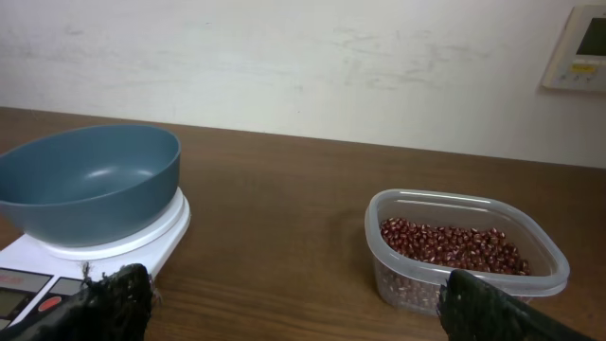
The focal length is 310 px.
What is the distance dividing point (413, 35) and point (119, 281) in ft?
1.85

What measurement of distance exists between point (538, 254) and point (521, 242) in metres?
0.02

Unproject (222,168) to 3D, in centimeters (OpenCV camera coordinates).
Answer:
(-12.8, -0.3, 50.3)

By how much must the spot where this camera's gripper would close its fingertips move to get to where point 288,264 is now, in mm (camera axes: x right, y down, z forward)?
(-13, 66, 233)

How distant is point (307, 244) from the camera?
35.8cm

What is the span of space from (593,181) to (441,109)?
28.3cm

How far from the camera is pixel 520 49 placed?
0.51 meters

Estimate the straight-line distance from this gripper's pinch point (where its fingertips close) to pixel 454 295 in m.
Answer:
0.05

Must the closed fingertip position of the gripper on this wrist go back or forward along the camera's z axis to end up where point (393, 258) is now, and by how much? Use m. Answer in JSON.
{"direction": "forward", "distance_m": 0.149}

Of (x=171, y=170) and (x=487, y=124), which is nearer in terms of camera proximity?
(x=171, y=170)

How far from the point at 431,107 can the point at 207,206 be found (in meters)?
0.43

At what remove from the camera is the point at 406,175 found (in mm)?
512

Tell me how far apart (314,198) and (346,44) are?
0.29 meters

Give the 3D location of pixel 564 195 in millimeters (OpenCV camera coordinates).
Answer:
(421, 41, 484)

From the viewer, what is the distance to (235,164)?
51.8 cm

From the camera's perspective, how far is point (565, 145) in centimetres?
56.8

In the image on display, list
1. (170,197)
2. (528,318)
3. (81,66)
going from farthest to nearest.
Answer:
(81,66), (170,197), (528,318)

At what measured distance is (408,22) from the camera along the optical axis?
510mm

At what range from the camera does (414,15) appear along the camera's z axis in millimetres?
505

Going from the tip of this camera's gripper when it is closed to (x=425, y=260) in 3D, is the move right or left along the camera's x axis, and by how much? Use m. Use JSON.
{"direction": "right", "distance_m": 0.119}

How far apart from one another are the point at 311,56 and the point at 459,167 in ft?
1.09

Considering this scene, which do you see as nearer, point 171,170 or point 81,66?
point 171,170

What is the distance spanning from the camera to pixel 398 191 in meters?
0.33

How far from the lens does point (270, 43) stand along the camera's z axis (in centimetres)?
55.6

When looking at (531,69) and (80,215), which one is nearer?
(80,215)

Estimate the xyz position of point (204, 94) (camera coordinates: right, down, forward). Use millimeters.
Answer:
(-192, -153, 620)

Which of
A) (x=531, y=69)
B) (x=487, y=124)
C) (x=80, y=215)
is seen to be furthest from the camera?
(x=487, y=124)
